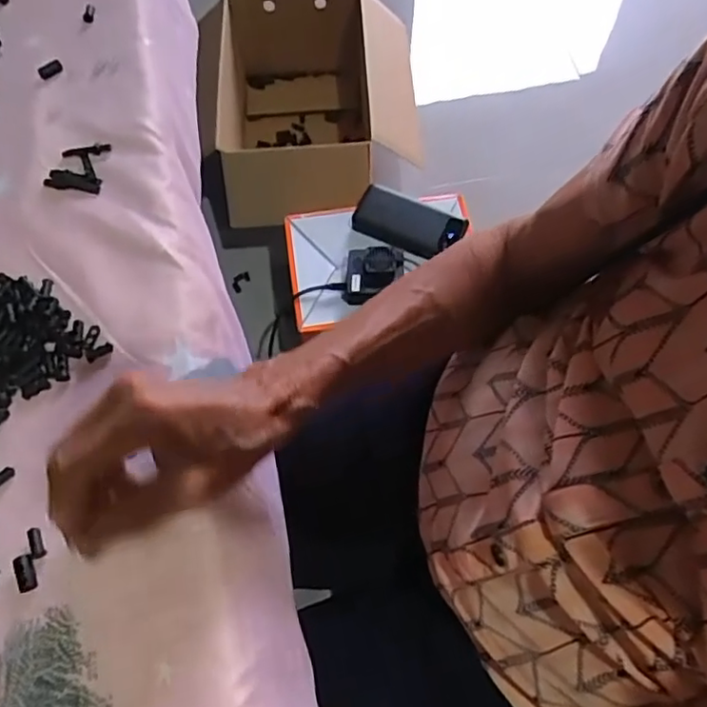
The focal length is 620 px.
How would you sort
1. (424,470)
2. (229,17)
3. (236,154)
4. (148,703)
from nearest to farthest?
(148,703) < (424,470) < (236,154) < (229,17)

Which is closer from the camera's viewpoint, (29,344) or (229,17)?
(29,344)

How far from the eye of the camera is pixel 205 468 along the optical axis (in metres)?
0.303

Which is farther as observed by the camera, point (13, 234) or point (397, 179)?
point (397, 179)

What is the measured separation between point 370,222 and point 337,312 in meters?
0.147

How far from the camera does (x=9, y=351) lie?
39.1cm

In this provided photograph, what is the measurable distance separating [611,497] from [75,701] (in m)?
0.292

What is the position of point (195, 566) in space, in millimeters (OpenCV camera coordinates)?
(-88, 118, 346)

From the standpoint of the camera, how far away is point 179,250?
430 millimetres

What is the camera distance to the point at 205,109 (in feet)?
3.948

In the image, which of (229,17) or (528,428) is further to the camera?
(229,17)

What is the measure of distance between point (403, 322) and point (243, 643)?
0.207m

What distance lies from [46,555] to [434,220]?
683mm

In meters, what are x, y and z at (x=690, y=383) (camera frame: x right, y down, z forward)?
(0.150, 0.013, 0.276)

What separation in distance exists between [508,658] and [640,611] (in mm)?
112

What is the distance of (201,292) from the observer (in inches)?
16.83

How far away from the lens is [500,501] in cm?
36.2

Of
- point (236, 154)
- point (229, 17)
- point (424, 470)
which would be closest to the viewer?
point (424, 470)

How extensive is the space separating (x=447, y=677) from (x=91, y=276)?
402 millimetres

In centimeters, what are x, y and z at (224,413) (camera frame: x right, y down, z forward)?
(-6.5, 3.0, 31.3)

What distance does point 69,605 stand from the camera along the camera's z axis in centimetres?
33.6

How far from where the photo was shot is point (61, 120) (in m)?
0.467

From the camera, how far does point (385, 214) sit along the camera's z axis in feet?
2.921
